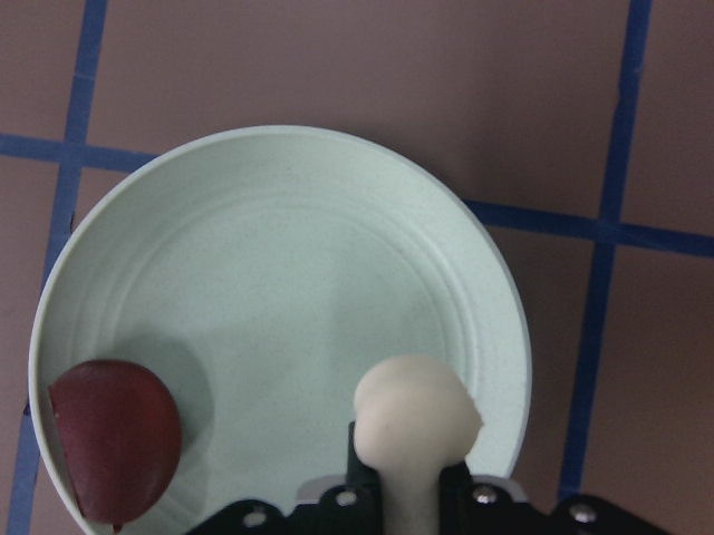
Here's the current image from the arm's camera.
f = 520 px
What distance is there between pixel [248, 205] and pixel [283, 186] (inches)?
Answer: 0.7 in
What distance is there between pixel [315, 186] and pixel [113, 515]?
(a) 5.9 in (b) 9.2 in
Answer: (a) 5.9 in
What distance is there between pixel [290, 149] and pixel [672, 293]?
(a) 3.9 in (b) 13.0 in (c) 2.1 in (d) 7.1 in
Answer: (d) 7.1 in
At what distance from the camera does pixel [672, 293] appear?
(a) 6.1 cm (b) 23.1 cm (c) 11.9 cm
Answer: (b) 23.1 cm
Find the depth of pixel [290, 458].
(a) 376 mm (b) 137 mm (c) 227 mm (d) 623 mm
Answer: (c) 227 mm
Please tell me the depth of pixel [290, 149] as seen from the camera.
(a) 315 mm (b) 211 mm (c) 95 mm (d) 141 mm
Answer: (b) 211 mm
